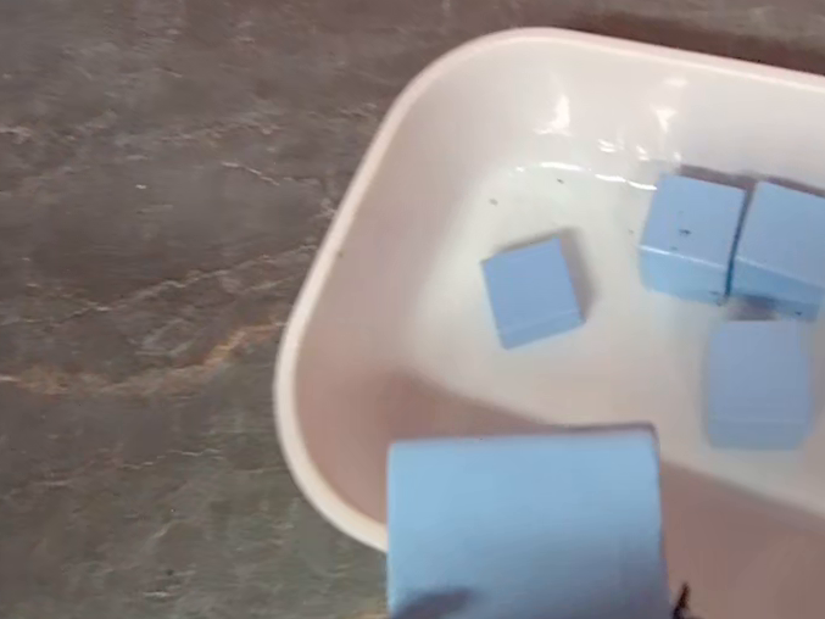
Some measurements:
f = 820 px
Input: How far away does the matte sky-blue cube located at (698,211) sit from the point where this was shot? Tell me briefly.
Output: Looking through the camera, the matte sky-blue cube located at (698,211) is about 27.7 cm away.
Input: Test: the matte sky-blue cube located at (698,211) width greater than 2 cm?
Output: yes
